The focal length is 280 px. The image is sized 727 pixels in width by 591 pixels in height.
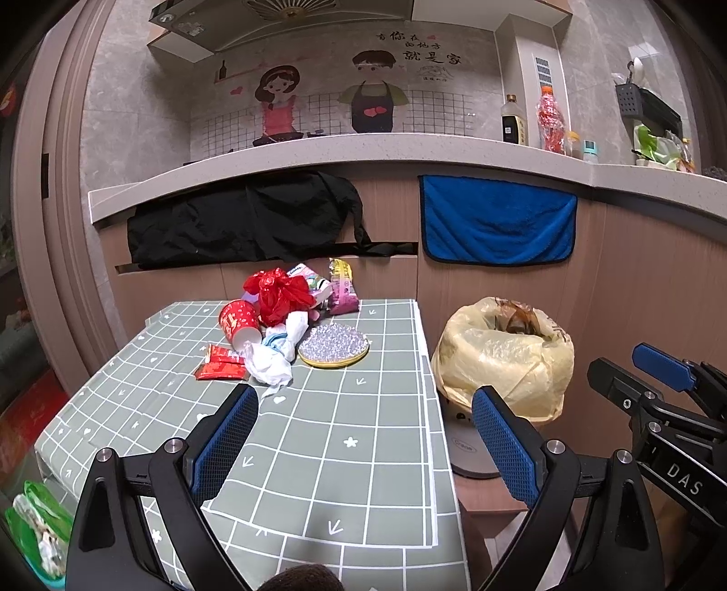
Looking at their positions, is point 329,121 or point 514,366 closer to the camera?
point 514,366

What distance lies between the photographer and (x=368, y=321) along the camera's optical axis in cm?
50.9

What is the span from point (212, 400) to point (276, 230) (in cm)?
35.2

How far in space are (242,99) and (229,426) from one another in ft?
4.304

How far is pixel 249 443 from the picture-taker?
0.257m

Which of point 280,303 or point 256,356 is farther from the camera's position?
point 280,303

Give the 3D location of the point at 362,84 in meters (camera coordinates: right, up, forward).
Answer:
(-0.008, 0.870, 0.838)

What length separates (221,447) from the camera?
74mm

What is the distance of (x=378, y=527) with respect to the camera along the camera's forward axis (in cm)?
17.8

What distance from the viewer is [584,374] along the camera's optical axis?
1.634 ft

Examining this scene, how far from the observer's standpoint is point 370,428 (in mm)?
284

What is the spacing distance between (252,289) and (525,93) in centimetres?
104.5

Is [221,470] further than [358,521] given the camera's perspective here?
No

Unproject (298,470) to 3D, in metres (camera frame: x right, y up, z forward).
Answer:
(-0.064, -0.158, 0.233)

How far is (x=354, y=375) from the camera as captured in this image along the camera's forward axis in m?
0.369

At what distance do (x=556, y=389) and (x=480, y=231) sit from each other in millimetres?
325

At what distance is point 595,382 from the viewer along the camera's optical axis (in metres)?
0.113

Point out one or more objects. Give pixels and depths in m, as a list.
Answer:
- crumpled red plastic bag (278, 293): 0.396 m
- yellow plastic bag (502, 359): 0.363 m
- flat red wrapper (219, 368): 0.370 m
- grey-green checked cloth (346, 459): 0.247 m
- red paper cup (240, 321): 0.412 m
